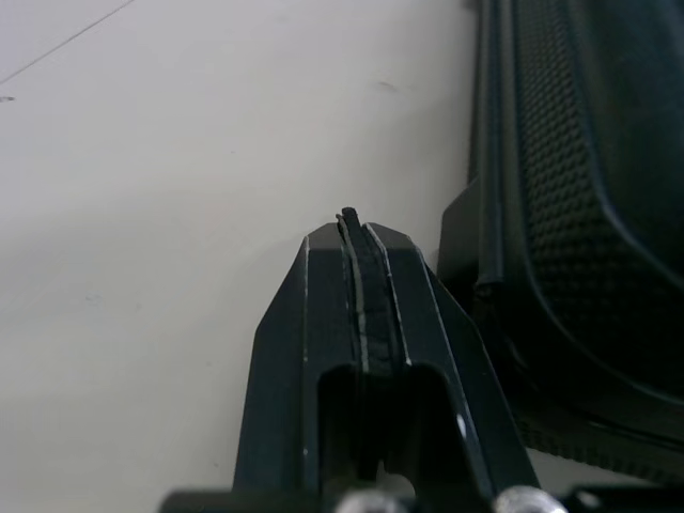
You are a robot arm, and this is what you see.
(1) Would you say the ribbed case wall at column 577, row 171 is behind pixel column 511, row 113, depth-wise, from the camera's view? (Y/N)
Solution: N
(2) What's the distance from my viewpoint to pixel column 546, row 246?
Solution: ~64 millimetres
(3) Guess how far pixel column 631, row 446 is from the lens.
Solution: ~66 millimetres
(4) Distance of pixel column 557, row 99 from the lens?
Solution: ~75 millimetres
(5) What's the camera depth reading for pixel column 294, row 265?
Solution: ~71 millimetres
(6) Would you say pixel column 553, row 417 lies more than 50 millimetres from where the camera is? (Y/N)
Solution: Y
